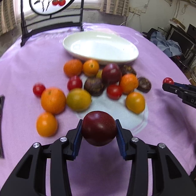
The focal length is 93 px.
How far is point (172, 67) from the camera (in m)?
0.32
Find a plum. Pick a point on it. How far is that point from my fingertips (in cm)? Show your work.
Where the fingertips would meet: pixel (98, 123), depth ≈ 13.1 cm
Plum: pixel (98, 128), depth ≈ 9.3 cm
Forward = object depth - fingertip depth = 9.3 - 13.1 = -3.8 cm
Right of the fingertips ≈ 0.0 cm
Down from the fingertips ≈ -0.5 cm
Distance = √(forward² + right² + down²) = √((-3.8)² + 0.0² + (-0.5)²) = 3.8 cm
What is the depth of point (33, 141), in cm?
11.7
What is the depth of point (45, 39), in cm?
31.2
